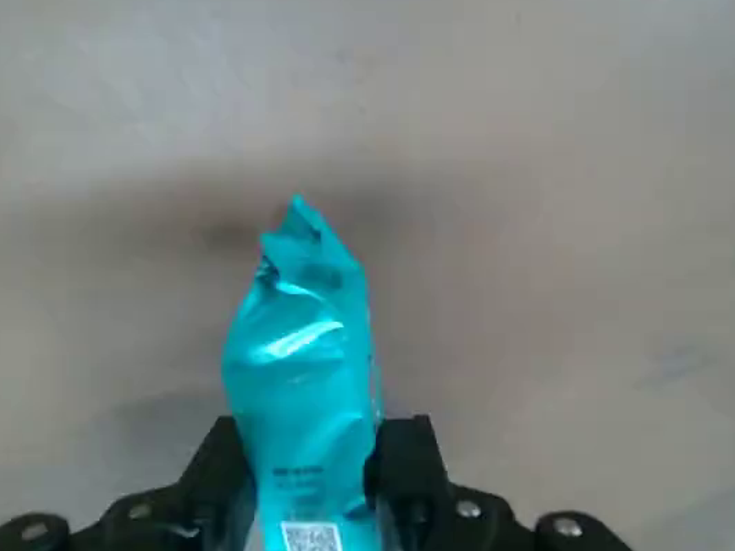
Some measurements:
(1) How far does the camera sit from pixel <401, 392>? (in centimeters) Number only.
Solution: 20.3
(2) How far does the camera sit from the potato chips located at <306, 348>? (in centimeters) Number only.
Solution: 11.2
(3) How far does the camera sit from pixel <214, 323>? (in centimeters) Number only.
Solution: 18.1
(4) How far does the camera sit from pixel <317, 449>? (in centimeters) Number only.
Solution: 11.6
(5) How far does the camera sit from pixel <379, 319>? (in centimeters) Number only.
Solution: 19.4
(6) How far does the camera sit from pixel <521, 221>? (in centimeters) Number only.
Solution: 19.9
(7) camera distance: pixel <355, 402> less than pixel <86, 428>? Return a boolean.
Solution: True
